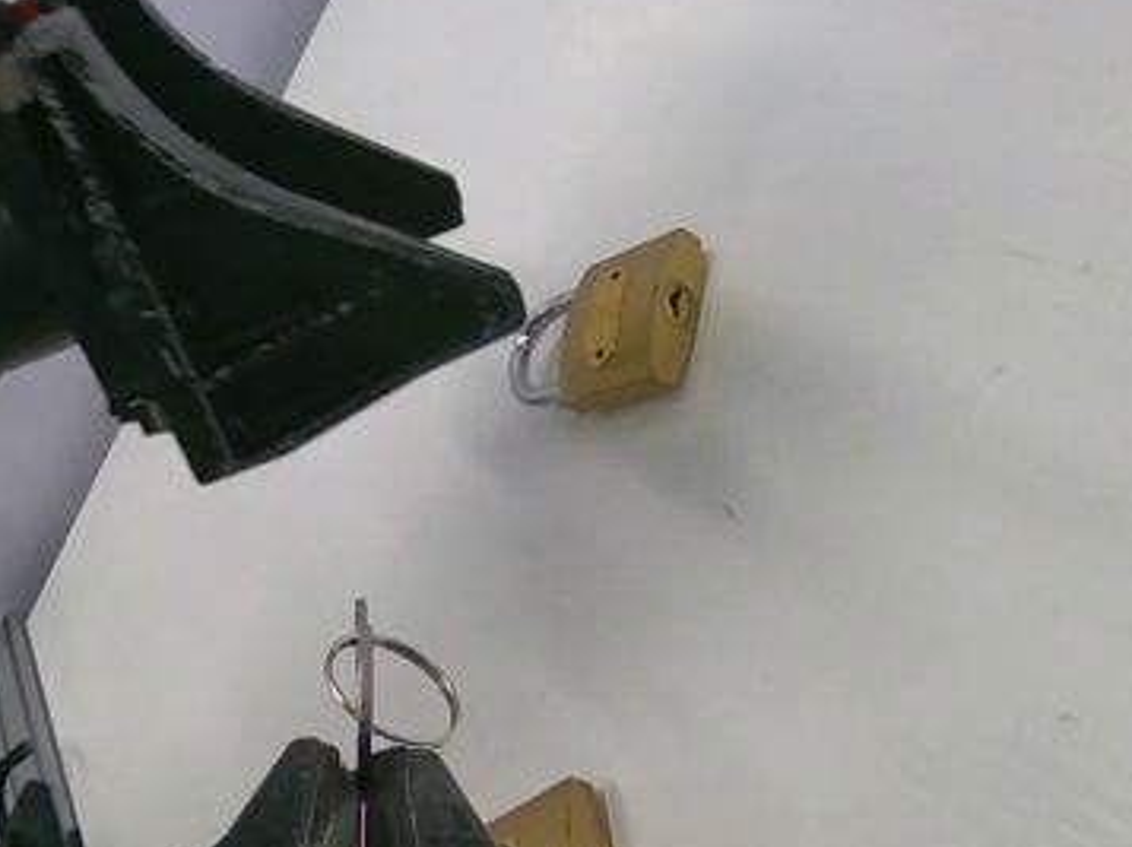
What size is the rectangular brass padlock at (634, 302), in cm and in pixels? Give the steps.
Real size: about 4.8 cm
Edge pixels: (616, 407), (645, 245)
Size in pixels = sqrt((645 - 616)^2 + (407 - 245)^2) = 165 px
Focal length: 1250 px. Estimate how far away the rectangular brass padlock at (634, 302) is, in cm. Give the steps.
Distance from the camera = focal length * real size / size in pixels = 1250 * 4.8 / 165 = 36.4 cm
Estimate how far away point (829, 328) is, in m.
0.313
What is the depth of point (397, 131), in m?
0.568
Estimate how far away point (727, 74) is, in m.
0.380
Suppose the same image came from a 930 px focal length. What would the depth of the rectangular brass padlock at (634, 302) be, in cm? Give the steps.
Distance from the camera = focal length * real size / size in pixels = 930 * 4.8 / 165 = 27.1 cm
